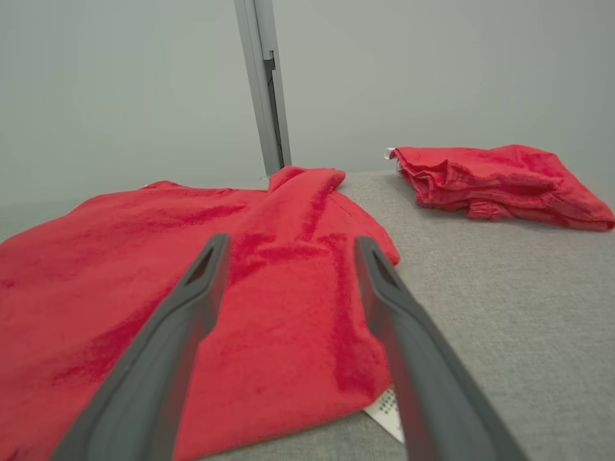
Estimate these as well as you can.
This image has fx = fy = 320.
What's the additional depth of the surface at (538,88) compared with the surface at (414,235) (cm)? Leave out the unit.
31.0
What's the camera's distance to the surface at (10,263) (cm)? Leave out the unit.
25.4
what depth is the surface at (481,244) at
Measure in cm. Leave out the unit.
25.8
